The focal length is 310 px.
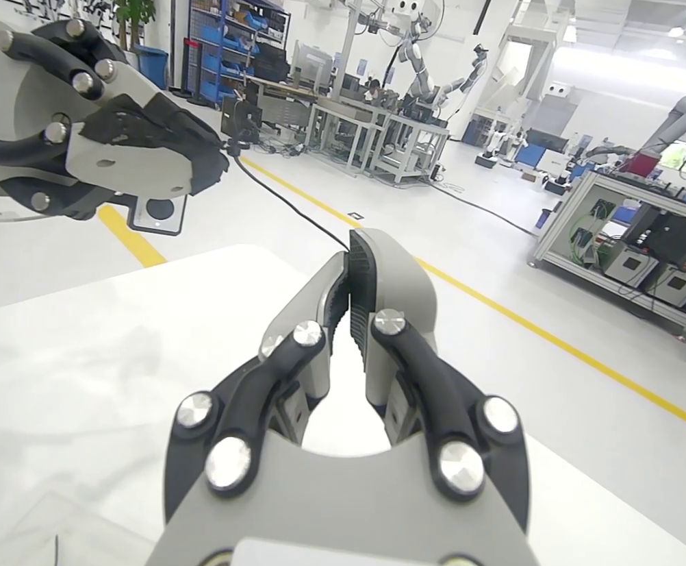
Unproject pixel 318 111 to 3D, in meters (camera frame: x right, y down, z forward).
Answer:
(-0.336, -2.334, 3.865)

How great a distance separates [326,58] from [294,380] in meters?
4.71

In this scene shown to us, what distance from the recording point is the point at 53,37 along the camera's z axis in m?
0.12

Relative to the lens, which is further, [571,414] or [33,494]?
[571,414]

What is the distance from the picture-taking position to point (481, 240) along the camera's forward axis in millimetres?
3063

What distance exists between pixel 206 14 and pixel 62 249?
13.972 feet

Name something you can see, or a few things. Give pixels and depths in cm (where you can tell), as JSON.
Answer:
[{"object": "zip tie", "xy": [286, 202]}, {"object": "table", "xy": [20, 355], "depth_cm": 32.1}]

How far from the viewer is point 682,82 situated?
4.29 metres

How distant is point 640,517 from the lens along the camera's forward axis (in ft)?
1.18

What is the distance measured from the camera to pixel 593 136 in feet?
16.09

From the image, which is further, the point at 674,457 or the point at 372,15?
the point at 372,15

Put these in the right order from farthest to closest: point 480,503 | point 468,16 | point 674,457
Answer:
point 468,16 → point 674,457 → point 480,503

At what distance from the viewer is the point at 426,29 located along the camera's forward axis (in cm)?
311.1

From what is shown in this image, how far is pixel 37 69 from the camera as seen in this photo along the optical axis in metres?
0.12

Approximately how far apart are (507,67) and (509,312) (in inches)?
205.92

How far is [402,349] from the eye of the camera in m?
0.08

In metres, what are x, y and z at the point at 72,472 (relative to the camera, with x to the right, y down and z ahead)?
(-0.213, 0.146, 0.263)

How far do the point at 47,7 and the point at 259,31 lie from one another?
9.365ft
